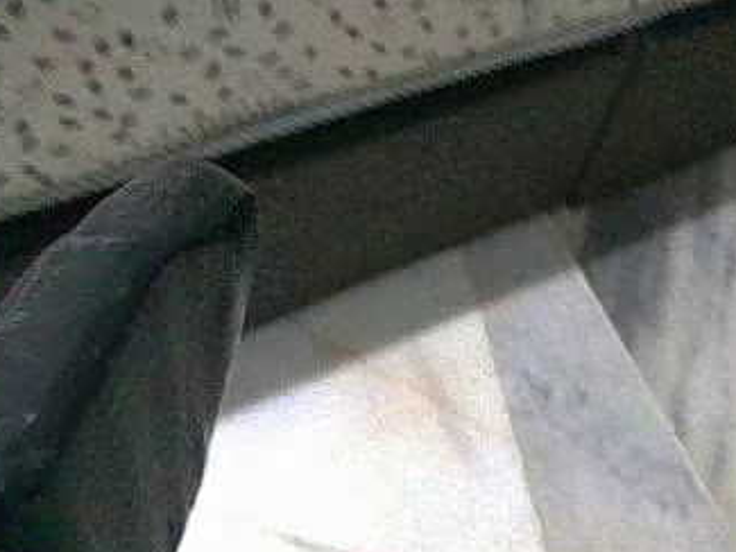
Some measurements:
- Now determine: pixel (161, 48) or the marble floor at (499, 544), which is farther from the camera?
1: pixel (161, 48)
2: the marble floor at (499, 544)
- 2
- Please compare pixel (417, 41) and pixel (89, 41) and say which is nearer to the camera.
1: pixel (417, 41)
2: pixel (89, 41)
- 2
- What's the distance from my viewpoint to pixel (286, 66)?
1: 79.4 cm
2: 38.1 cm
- 2
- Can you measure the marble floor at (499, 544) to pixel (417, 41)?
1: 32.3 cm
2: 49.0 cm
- 1
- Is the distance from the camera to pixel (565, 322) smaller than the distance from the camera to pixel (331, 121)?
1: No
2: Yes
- 1
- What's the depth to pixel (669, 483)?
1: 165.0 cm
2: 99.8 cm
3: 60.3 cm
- 3
